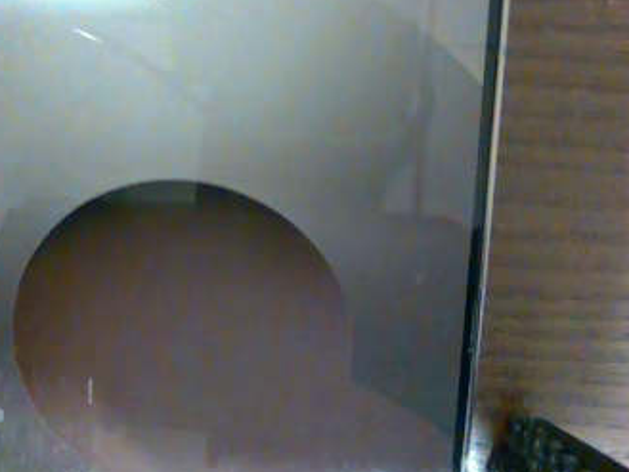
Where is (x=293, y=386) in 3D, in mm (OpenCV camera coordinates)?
(-3, 21, 88)

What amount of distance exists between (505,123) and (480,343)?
0.105ft

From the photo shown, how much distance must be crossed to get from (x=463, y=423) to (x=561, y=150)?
0.040 metres

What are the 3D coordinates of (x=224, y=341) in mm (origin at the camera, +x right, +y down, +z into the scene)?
(-13, 14, 85)

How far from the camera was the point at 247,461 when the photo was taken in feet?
0.297

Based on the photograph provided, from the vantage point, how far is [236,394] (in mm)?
87

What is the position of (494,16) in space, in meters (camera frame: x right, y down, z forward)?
(0.020, -0.025, 0.074)

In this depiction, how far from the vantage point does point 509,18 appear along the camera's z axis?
8.2 cm

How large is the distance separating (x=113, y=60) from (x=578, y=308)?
73mm

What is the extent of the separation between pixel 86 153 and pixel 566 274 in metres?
0.068

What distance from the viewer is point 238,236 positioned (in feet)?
0.262

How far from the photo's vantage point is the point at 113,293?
8.1cm

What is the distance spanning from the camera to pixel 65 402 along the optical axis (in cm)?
8.5

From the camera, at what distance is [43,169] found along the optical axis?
0.075 meters

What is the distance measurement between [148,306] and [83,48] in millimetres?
34

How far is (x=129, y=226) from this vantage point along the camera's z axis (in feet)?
0.257

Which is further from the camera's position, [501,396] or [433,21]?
[501,396]

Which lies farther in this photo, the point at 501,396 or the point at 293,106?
the point at 501,396

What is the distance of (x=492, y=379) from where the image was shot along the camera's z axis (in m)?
0.097

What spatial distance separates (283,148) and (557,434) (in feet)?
0.178
